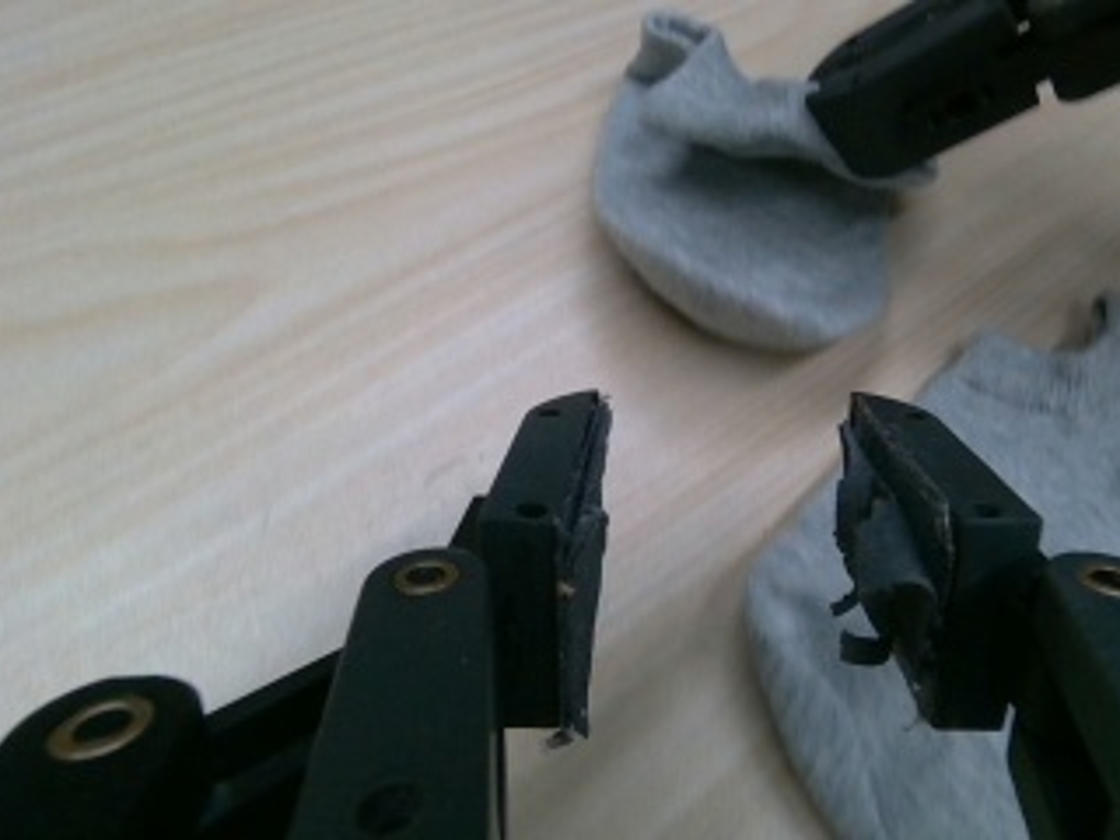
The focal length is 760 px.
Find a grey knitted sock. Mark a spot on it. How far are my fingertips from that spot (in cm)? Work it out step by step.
Where the fingertips would meet: at (726, 470), depth ~ 11.4 cm
Grey knitted sock: at (740, 222), depth ~ 17.9 cm
Ahead = object depth - fingertip depth = 17.9 - 11.4 = 6.5 cm
Right of the fingertips ~ 0.9 cm
Down from the fingertips ~ -5.4 cm
Total distance = sqrt(ahead**2 + right**2 + down**2) = sqrt(6.5**2 + 0.9**2 + (-5.4)**2) = 8.5 cm
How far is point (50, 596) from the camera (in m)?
0.12
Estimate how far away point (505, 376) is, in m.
0.16
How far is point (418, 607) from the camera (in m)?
0.06
